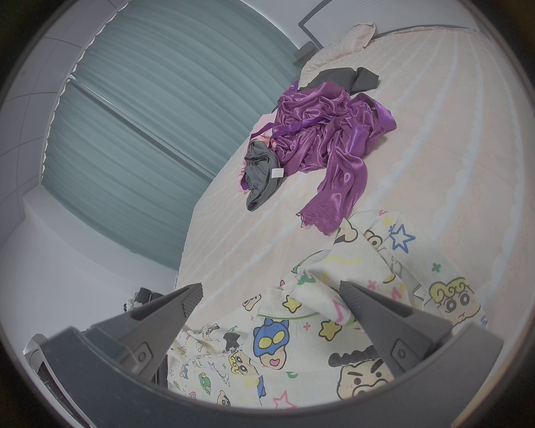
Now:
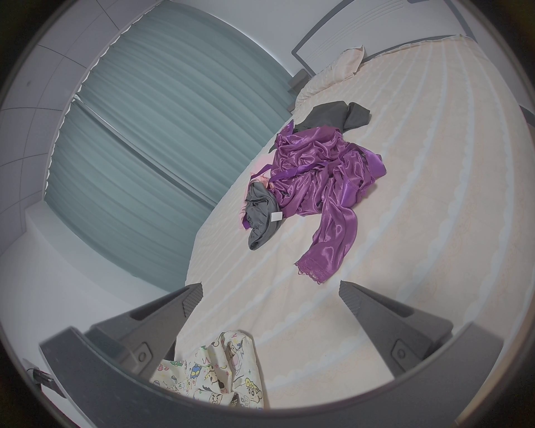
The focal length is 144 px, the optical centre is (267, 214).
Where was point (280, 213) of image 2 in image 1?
[281, 170]
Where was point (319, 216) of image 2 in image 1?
[324, 169]
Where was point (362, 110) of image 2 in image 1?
[371, 74]
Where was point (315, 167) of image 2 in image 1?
[321, 121]
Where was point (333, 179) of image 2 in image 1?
[340, 131]
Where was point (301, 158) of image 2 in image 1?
[306, 113]
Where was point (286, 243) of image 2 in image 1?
[287, 199]
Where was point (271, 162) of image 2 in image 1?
[273, 120]
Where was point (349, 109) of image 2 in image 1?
[356, 74]
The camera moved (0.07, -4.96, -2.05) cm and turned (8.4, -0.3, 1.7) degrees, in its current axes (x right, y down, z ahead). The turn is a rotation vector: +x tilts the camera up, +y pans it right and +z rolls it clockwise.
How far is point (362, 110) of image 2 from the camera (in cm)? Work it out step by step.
Same point in image 1: (371, 74)
Lens distortion: too large to triangulate
Estimated depth ≈ 29.6 cm
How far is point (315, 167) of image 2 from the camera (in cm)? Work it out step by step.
Same point in image 1: (321, 121)
Lens distortion: too large to triangulate
Estimated depth ≈ 29.2 cm
